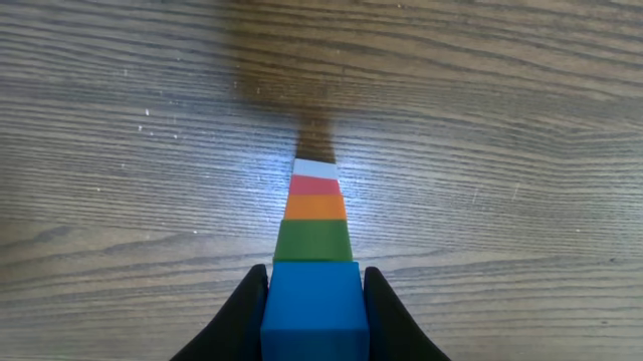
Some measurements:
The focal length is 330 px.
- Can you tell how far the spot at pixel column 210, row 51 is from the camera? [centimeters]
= 17.6
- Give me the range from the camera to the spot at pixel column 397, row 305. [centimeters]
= 7.4
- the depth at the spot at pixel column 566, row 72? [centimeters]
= 18.6
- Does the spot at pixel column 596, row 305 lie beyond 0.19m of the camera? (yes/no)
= Yes
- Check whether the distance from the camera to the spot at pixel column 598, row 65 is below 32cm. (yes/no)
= Yes
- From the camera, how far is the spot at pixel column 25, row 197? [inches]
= 8.1
